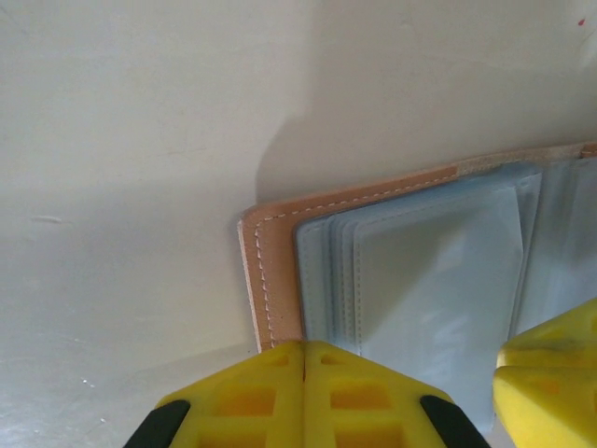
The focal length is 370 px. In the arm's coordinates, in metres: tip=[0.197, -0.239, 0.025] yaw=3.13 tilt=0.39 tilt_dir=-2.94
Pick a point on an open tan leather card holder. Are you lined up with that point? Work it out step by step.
Open tan leather card holder: pixel (270, 280)
Going straight down, the gripper lands at: (296, 345)
Gap right in the image: about -0.006 m
Gap up in the image: about 0.021 m
Image right, in the arm's axes = (cos(yaw), sin(yaw)) = (cos(3.13), sin(3.13)) = (-1.000, 0.012)
Image up, in the arm's axes = (-sin(yaw), cos(yaw)) = (-0.012, -1.000)
Move = gap right * image right + gap up * image up = -0.006 * (-1.000, 0.012) + 0.021 * (-0.012, -1.000) = (0.006, -0.021) m
Goal = tip + move = (0.197, -0.239) + (0.006, -0.021) = (0.203, -0.260) m
Length of the move = sqrt(0.006^2 + (-0.021)^2) = 0.022 m
Lined up (within 0.02 m)? 0.022 >= 0.02, so no
